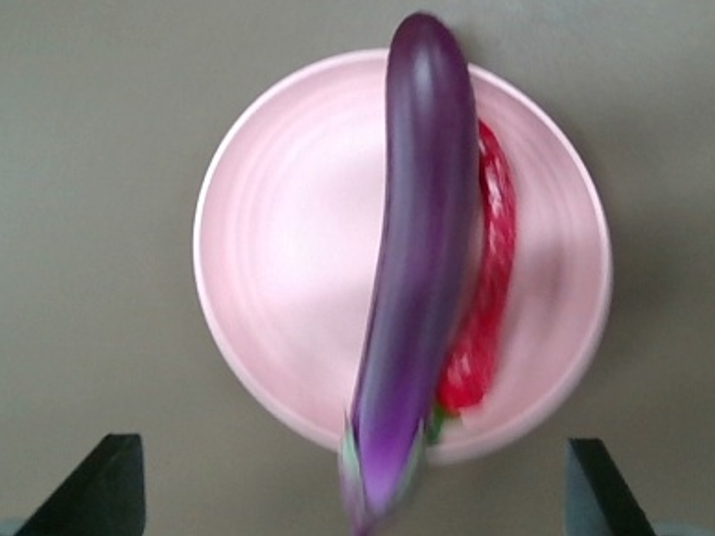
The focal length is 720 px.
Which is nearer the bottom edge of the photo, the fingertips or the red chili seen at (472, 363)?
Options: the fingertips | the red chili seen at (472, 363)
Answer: the fingertips
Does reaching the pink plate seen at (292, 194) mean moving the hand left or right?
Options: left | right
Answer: left
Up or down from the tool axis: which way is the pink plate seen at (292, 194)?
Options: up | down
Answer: up
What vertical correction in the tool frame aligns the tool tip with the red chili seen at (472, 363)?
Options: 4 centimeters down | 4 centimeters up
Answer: 4 centimeters down
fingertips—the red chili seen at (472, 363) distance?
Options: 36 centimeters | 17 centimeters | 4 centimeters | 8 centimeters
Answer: 17 centimeters
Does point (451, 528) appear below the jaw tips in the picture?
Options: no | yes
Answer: yes
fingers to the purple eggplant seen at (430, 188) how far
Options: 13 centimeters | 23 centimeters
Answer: 13 centimeters
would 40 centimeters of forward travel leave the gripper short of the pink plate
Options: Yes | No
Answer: No
